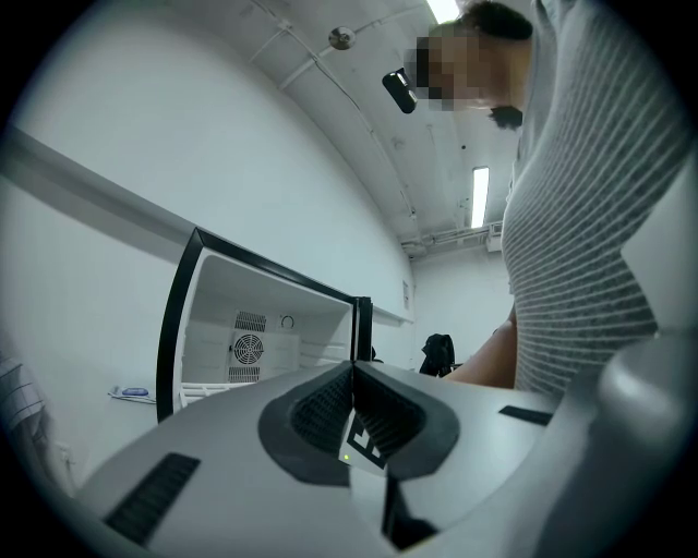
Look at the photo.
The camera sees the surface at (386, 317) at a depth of 2.37m.
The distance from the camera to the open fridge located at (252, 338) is 0.39m.
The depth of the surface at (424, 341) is 3.17m.
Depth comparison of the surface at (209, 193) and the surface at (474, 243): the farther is the surface at (474, 243).
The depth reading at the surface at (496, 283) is 2.69m.
